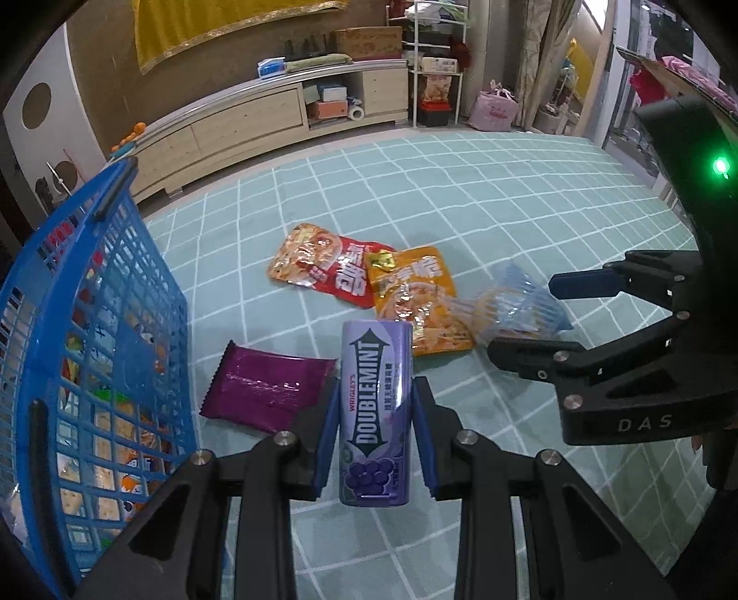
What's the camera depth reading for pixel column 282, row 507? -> 0.053 m.
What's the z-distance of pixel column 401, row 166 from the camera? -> 0.300 m.
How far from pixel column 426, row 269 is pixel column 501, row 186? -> 0.170 m.
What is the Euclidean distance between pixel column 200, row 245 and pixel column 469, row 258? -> 0.253 m.
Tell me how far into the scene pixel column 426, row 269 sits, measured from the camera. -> 0.208 m.
